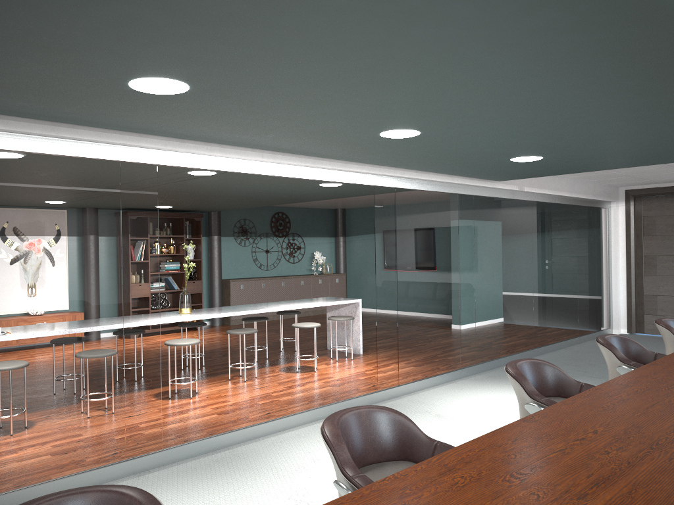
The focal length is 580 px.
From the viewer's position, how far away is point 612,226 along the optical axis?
8.69 m

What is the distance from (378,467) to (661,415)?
1.04m

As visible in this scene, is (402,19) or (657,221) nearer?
(402,19)

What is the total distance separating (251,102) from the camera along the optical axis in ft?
9.08

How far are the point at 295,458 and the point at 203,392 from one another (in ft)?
6.78

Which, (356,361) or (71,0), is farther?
(356,361)

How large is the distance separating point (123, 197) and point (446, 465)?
8.52 feet

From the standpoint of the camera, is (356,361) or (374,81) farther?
(356,361)

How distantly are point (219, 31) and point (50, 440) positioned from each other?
248 cm

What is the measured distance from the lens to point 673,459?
1679mm

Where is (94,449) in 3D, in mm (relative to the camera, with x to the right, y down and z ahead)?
(-1392, 1132, 3351)

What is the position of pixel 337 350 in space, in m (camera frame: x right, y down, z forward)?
(0.00, 1.16, 6.94)

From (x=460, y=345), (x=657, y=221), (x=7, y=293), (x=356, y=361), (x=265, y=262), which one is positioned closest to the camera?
(x=7, y=293)

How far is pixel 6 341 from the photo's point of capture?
3.04m

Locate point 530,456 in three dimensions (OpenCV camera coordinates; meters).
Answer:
(0.57, 0.60, 1.72)

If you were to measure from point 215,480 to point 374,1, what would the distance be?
110 inches

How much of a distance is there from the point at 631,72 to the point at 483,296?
407 cm

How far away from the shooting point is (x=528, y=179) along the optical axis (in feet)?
22.2

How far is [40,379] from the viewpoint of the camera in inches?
124

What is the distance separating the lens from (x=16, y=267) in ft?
10.1

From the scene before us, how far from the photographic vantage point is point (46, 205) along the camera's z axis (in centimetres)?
318

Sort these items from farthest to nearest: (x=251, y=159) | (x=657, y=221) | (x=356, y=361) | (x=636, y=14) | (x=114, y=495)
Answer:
(x=657, y=221), (x=356, y=361), (x=251, y=159), (x=636, y=14), (x=114, y=495)

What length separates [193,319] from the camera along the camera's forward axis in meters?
5.71
